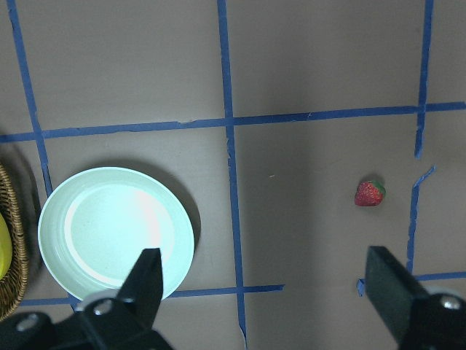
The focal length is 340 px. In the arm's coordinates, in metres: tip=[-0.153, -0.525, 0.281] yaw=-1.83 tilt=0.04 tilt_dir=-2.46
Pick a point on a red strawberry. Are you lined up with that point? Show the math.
Red strawberry: at (371, 192)
Spot straight below the gripper: (246, 154)
Offset right in the image ~ 0.152 m
Offset up in the image ~ -0.046 m
Image right, in the arm's axes = (cos(yaw), sin(yaw)) = (cos(-1.83), sin(-1.83)) = (-0.256, -0.967)
Image up, in the arm's axes = (-sin(yaw), cos(yaw)) = (0.967, -0.256)
Move = offset right * image right + offset up * image up = 0.152 * (-0.256, -0.967) + (-0.046) * (0.967, -0.256) = (-0.083, -0.135) m
New position = tip + move = (-0.153, -0.525) + (-0.083, -0.135) = (-0.236, -0.660) m
Distance to move = sqrt((-0.083)**2 + (-0.135)**2) = 0.158 m
Lined up (within 0.02 m)? 0.158 >= 0.02, so no
